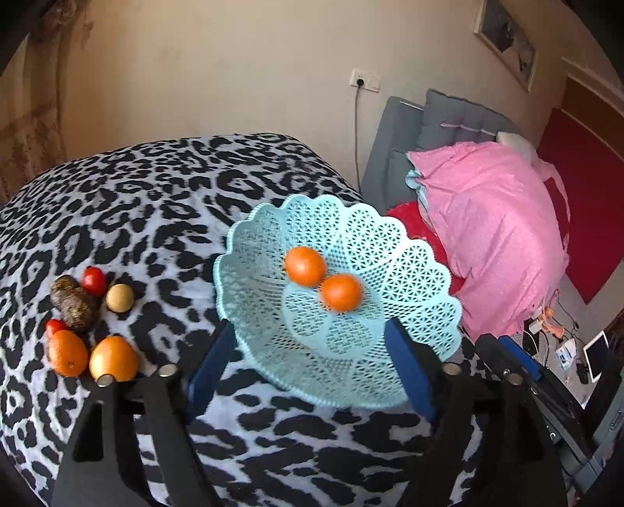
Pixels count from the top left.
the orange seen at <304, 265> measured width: 41mm
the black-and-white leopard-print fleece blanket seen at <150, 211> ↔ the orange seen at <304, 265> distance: 209mm
